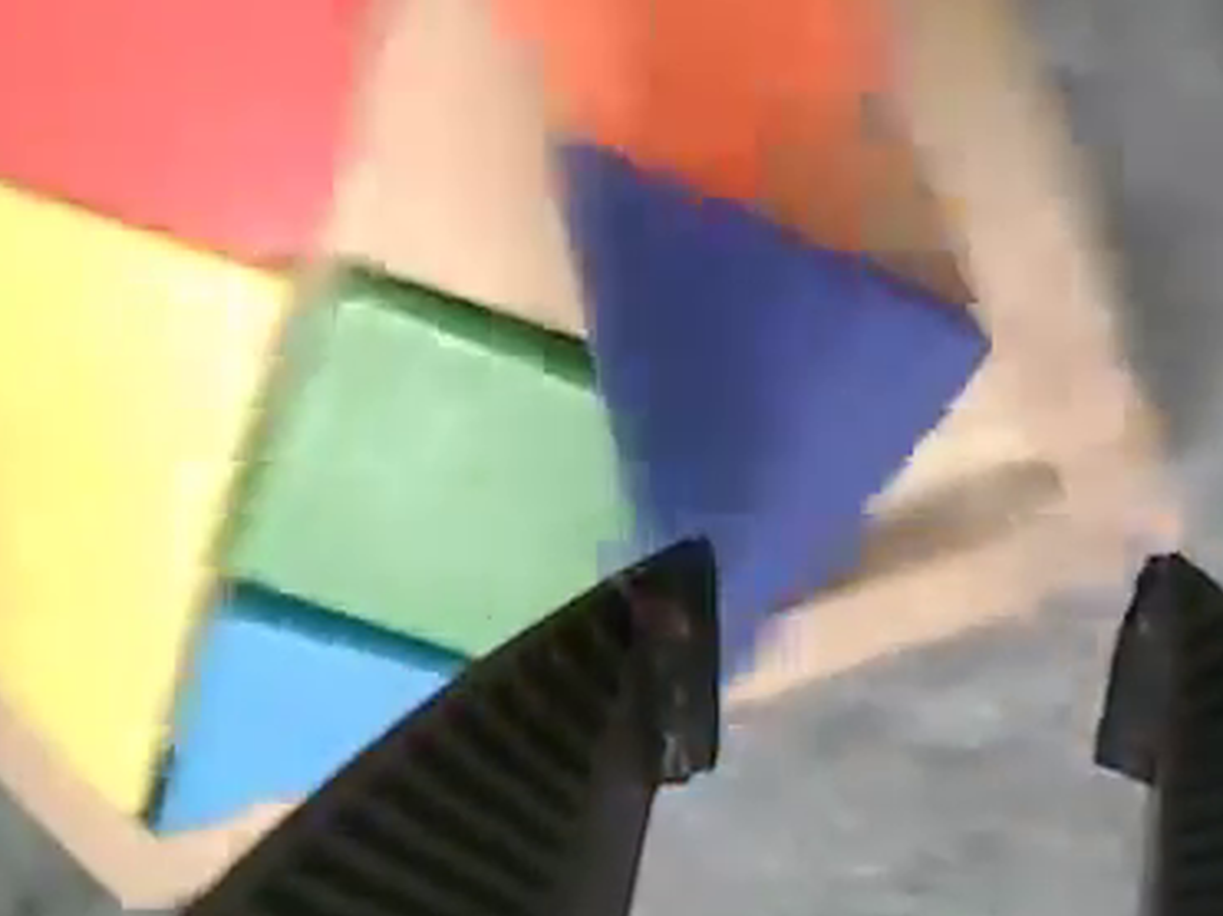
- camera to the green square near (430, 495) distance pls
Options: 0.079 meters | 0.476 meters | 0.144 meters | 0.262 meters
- 0.144 meters
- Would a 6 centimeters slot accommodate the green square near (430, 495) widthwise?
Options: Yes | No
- Yes
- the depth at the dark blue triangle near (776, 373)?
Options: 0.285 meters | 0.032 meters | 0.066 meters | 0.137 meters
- 0.137 meters
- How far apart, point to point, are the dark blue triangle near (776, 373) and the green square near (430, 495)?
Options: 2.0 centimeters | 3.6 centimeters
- 3.6 centimeters
